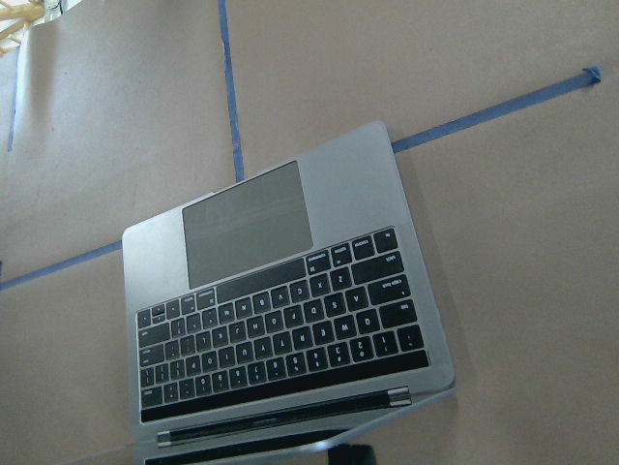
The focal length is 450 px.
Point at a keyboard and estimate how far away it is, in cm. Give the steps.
Pixel: (323, 319)
Edges: (254, 272), (286, 393)
Apparent size = sqrt((286 - 254)**2 + (393 - 272)**2) = 125 px
Physical size ~ 10.5 cm
Distance from the camera = focal length * physical size / apparent size = 450 * 10.5 / 125 = 37.8 cm
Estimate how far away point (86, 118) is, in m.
0.59
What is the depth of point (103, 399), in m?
0.46
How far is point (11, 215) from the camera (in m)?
0.62
